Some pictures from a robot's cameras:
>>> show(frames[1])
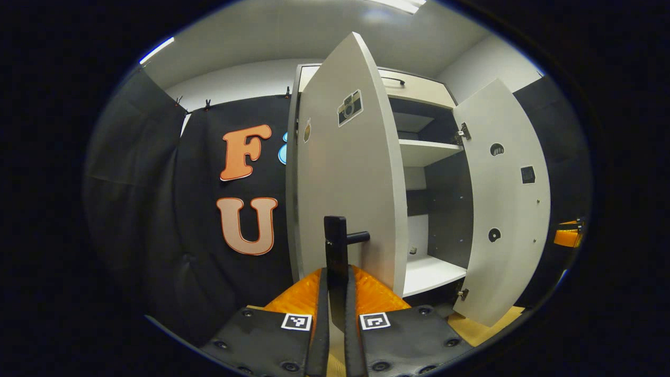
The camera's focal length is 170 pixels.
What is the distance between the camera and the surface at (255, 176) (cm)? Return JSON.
{"answer_cm": 59.1}

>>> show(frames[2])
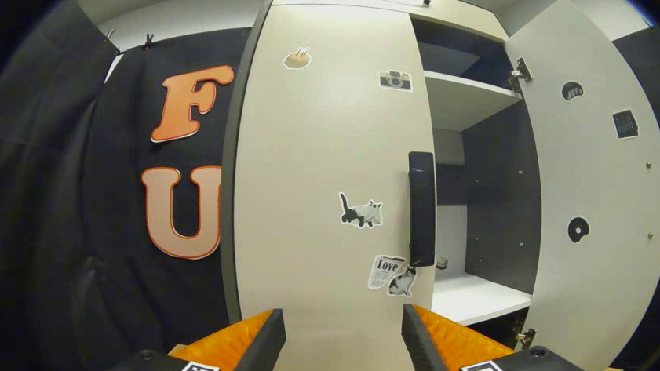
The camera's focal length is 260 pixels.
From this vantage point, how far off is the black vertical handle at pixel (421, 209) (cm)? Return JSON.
{"answer_cm": 25.8}

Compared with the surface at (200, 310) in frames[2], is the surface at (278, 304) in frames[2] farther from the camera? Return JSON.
{"answer": false}

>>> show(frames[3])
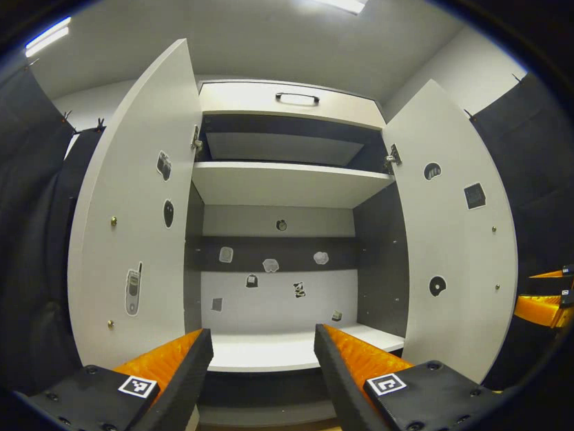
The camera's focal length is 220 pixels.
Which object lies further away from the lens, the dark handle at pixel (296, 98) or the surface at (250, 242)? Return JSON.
{"answer": "surface at (250, 242)"}

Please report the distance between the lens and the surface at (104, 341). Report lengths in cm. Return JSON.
{"answer_cm": 6.1}

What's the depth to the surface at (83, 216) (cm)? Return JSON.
{"answer_cm": 6.5}

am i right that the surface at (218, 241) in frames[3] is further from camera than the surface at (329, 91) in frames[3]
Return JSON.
{"answer": true}

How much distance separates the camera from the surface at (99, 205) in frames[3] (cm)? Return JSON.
{"answer_cm": 7.5}

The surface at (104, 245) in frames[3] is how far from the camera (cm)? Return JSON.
{"answer_cm": 7.9}

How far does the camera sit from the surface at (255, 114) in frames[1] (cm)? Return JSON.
{"answer_cm": 60.1}

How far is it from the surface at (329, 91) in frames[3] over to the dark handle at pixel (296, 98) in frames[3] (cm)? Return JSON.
{"answer_cm": 7.1}

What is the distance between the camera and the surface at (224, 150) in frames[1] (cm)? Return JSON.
{"answer_cm": 58.5}

